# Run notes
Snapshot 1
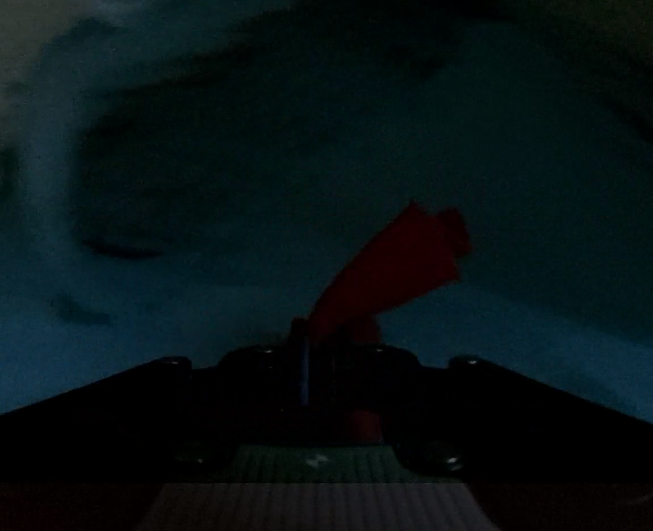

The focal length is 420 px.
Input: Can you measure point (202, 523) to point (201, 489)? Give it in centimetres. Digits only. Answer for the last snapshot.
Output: 0.6
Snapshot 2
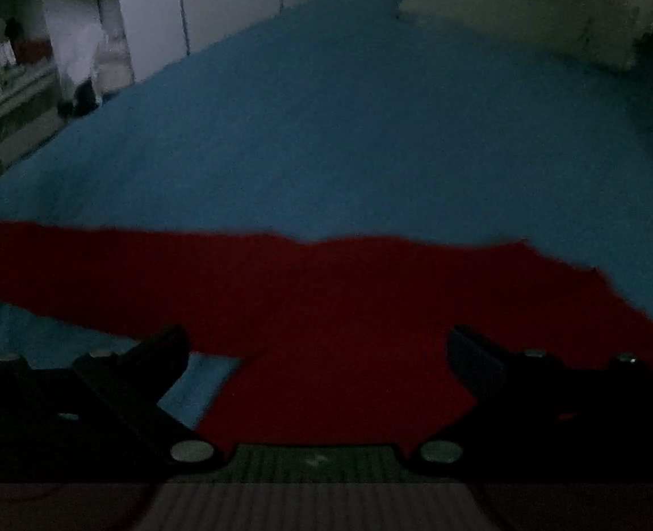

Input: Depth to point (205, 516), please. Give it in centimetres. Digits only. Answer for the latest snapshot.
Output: 4.6
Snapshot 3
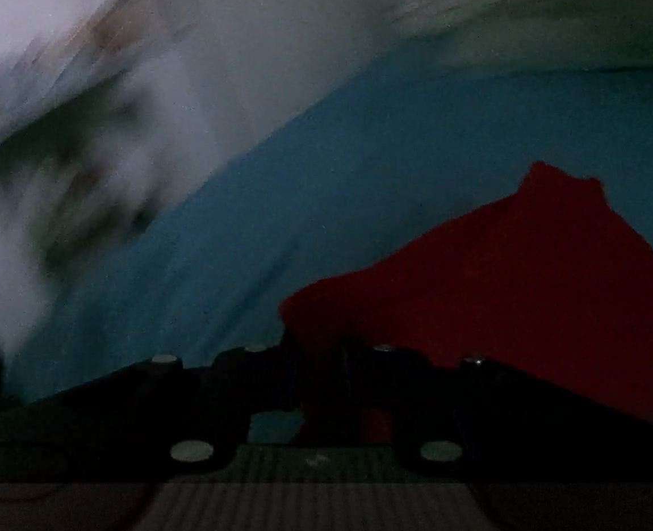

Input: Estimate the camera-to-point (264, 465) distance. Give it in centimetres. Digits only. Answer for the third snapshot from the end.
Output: 5.6
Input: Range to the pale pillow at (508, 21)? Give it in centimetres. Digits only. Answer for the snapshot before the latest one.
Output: 87.4
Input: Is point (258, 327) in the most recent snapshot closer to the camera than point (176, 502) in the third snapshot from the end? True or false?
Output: False.
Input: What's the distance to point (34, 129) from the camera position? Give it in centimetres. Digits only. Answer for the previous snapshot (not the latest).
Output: 94.5
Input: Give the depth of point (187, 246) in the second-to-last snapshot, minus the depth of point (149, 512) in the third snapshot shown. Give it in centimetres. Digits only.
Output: 31.5
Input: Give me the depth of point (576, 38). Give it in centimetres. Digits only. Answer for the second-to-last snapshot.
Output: 82.3
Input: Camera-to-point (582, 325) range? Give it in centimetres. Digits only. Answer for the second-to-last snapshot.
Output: 30.5
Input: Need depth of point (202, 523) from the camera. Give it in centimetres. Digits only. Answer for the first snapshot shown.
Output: 4.5
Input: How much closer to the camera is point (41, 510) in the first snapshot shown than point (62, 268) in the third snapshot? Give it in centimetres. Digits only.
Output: 99.7
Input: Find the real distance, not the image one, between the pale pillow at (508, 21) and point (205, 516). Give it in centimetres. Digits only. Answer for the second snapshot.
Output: 115.8
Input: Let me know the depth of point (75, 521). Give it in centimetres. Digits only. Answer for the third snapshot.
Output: 4.1
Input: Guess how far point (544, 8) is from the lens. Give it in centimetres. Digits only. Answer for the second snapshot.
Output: 85.8
